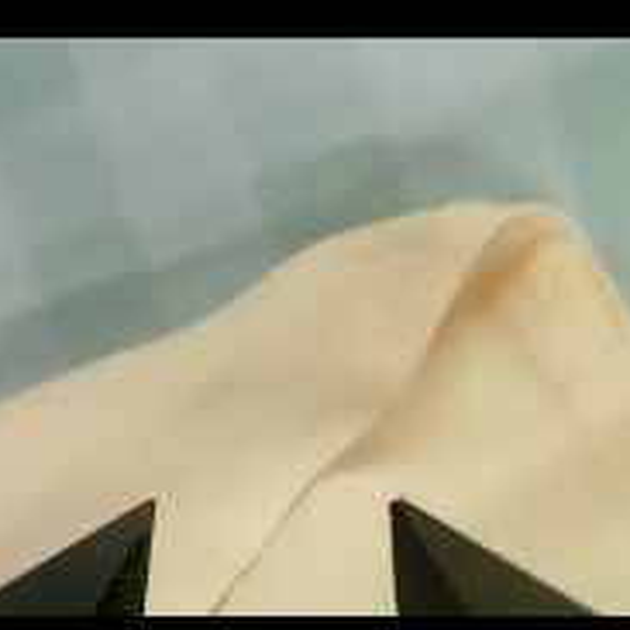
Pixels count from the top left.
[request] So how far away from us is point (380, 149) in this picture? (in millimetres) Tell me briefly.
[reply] Approximately 210 millimeters.
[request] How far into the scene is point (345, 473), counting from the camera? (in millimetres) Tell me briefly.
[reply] 231 millimeters, roughly.
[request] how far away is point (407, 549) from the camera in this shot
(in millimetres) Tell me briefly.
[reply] Around 177 millimeters.
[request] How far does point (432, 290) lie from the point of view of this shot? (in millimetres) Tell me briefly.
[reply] 212 millimeters.
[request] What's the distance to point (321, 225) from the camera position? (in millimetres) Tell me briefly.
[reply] Estimated at 218 millimeters.
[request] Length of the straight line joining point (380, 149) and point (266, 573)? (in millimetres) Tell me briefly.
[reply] About 130 millimeters.
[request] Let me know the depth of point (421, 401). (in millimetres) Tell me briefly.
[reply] It's 221 millimeters away.
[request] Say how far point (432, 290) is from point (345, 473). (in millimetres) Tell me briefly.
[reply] Around 60 millimeters.
